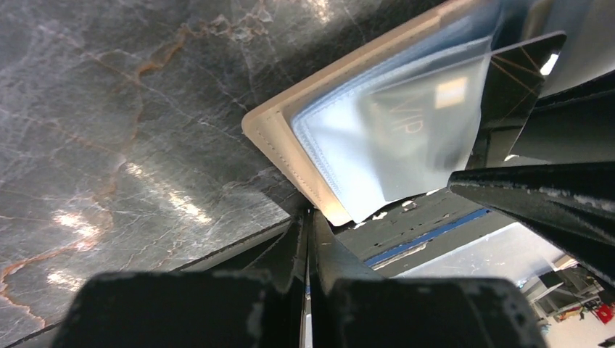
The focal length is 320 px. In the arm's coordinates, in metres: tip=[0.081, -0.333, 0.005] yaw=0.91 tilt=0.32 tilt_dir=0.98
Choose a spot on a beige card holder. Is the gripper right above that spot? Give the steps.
Beige card holder: pixel (265, 123)
Going straight down, the gripper lands at: (308, 214)
Gap right in the image ≈ -0.015 m
Gap up in the image ≈ 0.065 m
Image right, in the arm's axes = (cos(yaw), sin(yaw)) = (cos(0.91), sin(0.91)) = (0.614, 0.790)
Image up, in the arm's axes = (-sin(yaw), cos(yaw)) = (-0.790, 0.614)
Move = gap right · image right + gap up · image up = -0.015 · (0.614, 0.790) + 0.065 · (-0.790, 0.614) = (-0.061, 0.028) m
New position = tip + move = (0.081, -0.333) + (-0.061, 0.028) = (0.020, -0.305) m
Distance to move = √((-0.061)² + 0.028²) = 0.067 m
Lined up (within 0.02 m)? 0.067 ≥ 0.02, so no
